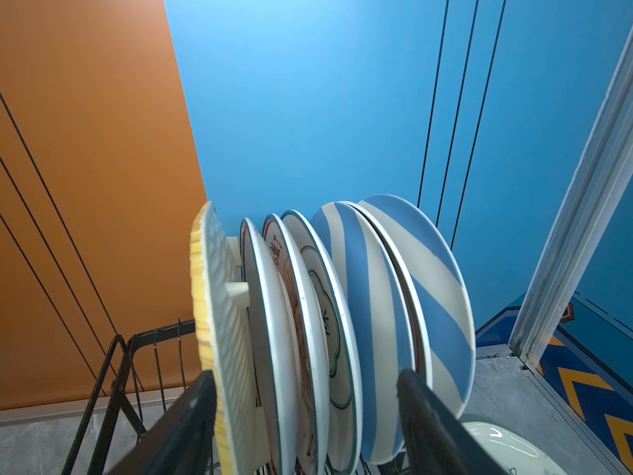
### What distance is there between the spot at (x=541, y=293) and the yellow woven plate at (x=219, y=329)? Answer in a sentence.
The spot at (x=541, y=293) and the yellow woven plate at (x=219, y=329) are 62.1 centimetres apart.

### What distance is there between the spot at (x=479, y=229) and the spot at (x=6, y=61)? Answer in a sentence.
The spot at (x=479, y=229) and the spot at (x=6, y=61) are 67.2 centimetres apart.

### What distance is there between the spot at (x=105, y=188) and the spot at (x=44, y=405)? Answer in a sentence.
The spot at (x=105, y=188) and the spot at (x=44, y=405) are 44.8 centimetres apart.

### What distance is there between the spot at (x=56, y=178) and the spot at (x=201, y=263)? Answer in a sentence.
The spot at (x=56, y=178) and the spot at (x=201, y=263) are 36.4 centimetres apart.

